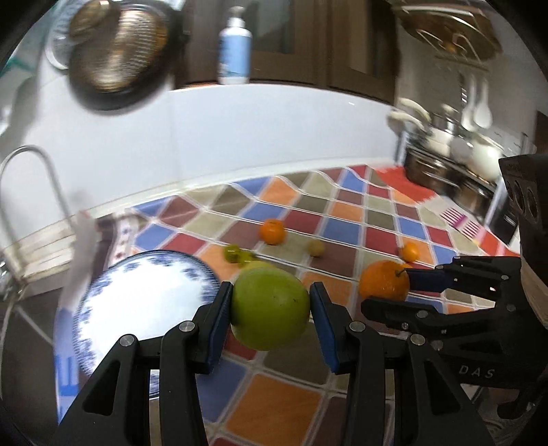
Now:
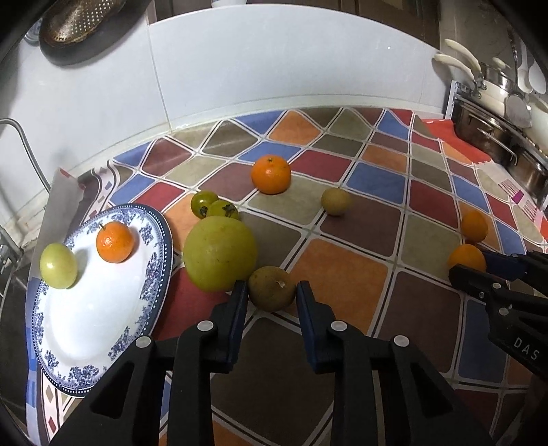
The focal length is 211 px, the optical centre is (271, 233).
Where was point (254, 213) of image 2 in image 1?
[265, 258]
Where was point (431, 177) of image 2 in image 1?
[381, 221]
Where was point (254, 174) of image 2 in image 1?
[263, 232]
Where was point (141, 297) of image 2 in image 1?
hidden
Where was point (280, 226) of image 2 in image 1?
[283, 265]
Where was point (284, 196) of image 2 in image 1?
[281, 245]
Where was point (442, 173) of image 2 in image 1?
[389, 217]
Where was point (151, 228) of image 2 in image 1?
[196, 269]
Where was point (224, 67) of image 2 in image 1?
[227, 139]
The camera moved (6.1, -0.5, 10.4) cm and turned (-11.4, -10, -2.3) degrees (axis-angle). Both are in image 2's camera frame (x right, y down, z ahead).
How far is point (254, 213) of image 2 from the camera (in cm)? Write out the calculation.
Same point in image 1: (265, 258)
Lens distortion: small
Corrected for the turn = (265, 258) rotated by (11.4, 10, 2.3) degrees = (302, 216)
Disparity in x = 302 - 254 = 48 px
Pixels from centre = 302 - 271 = 31 px
Depth = (focal length · move right - pixels from centre · move ahead) / disparity = (211 · 6.1 - 31 · 10.4) / 48 = (1287.1 - 322.4) / 48 = 964.7 / 48 = 20.1 cm
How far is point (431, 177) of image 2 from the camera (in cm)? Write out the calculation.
Same point in image 1: (381, 221)
Lens distortion: too large to triangulate
Depth by eye ≈ 23.0 cm
